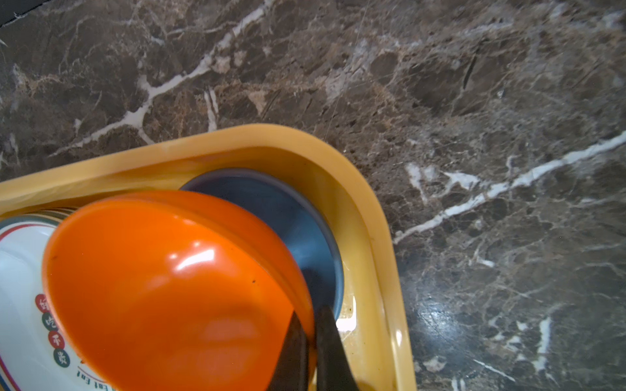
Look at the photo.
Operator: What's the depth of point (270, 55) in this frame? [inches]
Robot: Approx. 5.8 inches.
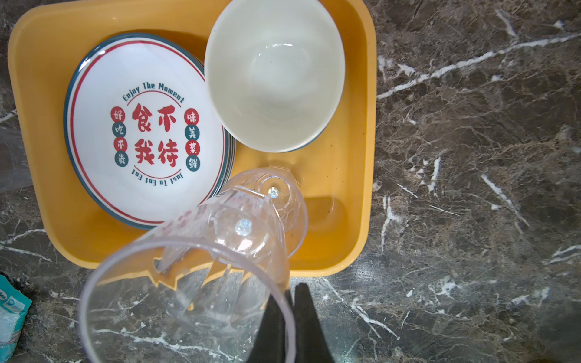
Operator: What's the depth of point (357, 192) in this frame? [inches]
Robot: Approx. 8.0 inches.
